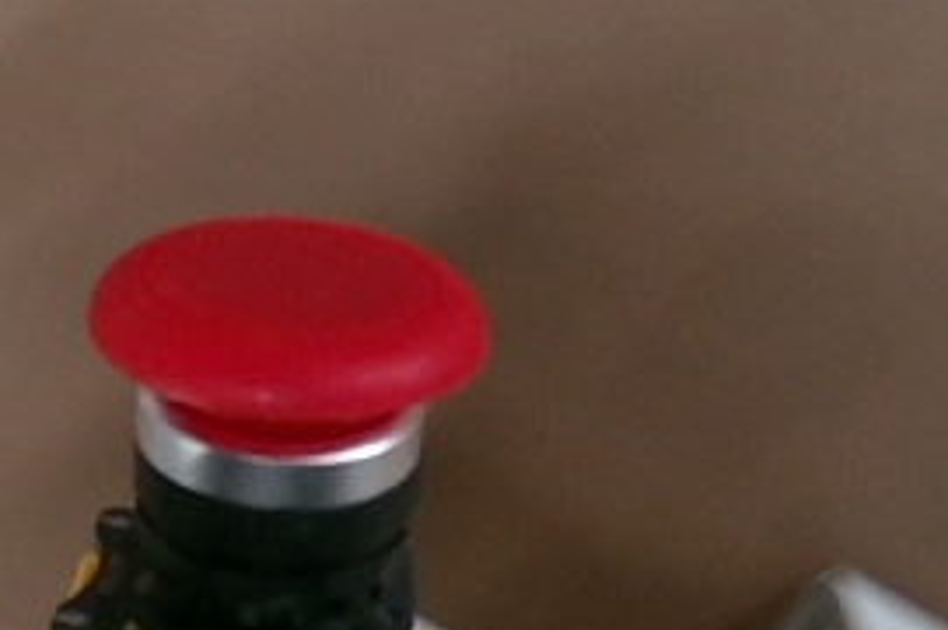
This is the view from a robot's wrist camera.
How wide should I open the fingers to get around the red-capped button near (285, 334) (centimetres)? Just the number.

3.9

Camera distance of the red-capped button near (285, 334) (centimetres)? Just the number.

12.8

